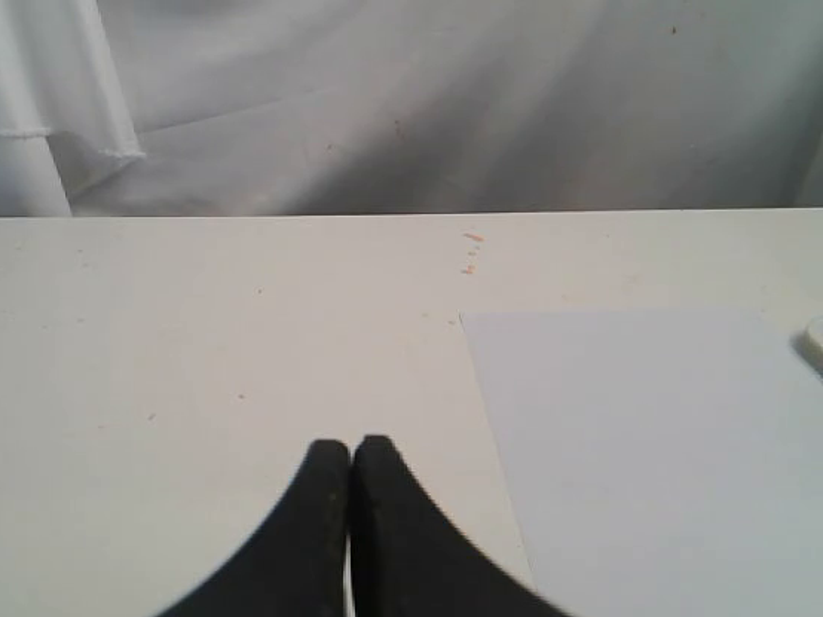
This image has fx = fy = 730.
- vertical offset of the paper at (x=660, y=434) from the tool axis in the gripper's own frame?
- Down by 14.1 centimeters.
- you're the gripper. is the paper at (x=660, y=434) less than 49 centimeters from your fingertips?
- Yes.
